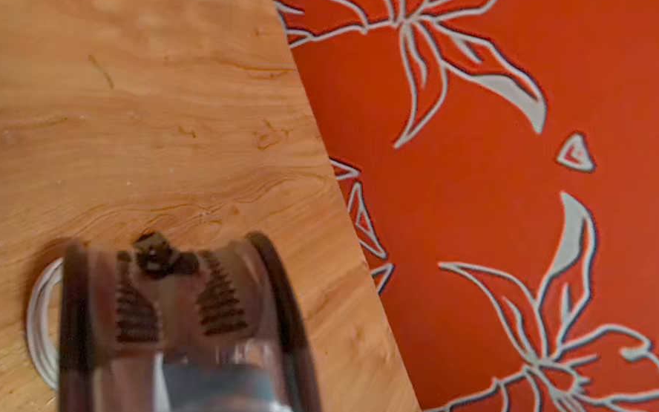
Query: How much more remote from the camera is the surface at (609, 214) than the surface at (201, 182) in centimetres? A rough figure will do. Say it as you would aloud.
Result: Twenty-eight centimetres.
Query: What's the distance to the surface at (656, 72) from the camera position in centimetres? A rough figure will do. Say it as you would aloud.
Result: Sixty-four centimetres.
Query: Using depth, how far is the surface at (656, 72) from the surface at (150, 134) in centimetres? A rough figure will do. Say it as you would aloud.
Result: Fifty-six centimetres.
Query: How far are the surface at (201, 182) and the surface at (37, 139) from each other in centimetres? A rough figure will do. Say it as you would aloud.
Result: Fifteen centimetres.
